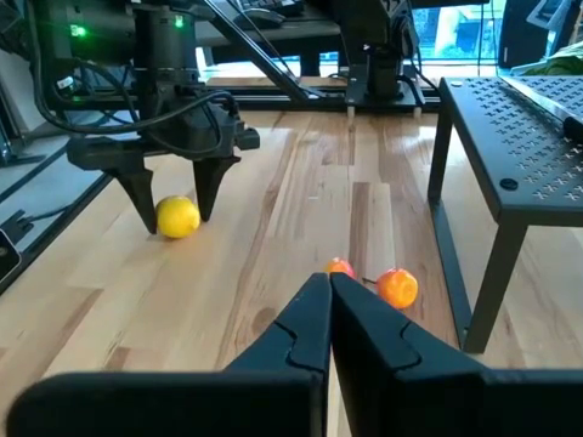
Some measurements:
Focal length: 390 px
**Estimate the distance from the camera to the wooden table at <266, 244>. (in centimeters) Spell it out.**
Forty centimetres

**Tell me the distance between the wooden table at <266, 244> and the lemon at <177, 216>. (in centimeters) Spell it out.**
Nine centimetres

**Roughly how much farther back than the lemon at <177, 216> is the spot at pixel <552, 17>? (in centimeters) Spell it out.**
One hundred ninety-six centimetres

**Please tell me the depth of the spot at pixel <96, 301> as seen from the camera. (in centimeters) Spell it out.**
Thirty-five centimetres

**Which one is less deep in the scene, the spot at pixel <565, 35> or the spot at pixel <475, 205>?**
The spot at pixel <475, 205>

